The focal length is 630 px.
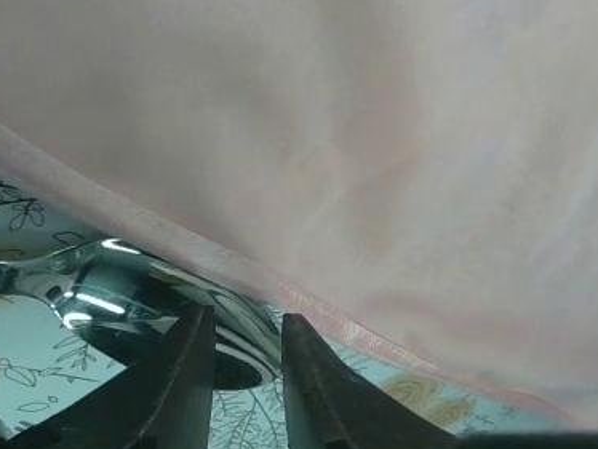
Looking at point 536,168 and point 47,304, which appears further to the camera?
point 536,168

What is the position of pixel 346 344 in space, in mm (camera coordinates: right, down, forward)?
(16, 41, 216)

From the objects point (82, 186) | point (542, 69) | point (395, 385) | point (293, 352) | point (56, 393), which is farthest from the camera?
point (395, 385)

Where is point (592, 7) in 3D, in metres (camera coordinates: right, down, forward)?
(0.067, -0.049, 0.149)

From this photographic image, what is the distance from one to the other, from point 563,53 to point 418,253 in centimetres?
6.8

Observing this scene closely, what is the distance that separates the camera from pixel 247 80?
0.427 feet

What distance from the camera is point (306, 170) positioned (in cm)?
15.3

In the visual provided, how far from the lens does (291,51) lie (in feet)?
0.423

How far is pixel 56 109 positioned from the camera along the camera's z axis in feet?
0.391

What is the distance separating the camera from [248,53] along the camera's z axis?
126 mm

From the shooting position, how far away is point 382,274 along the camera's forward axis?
19.5 cm

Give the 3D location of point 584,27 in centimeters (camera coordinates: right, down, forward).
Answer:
(6.7, -4.6, 15.3)

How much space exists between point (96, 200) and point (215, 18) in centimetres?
4.8

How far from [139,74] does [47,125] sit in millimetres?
21

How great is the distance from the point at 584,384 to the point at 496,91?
8.69 inches

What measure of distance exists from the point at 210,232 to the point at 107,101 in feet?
0.151

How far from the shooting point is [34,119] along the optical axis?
11.9 cm

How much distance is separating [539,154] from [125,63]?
0.118 m

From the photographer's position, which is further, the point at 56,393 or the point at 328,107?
the point at 56,393

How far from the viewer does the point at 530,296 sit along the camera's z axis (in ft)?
0.775

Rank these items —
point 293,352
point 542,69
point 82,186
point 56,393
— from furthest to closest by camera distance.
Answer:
point 56,393 > point 542,69 > point 82,186 > point 293,352

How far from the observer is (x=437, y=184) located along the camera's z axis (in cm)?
17.4
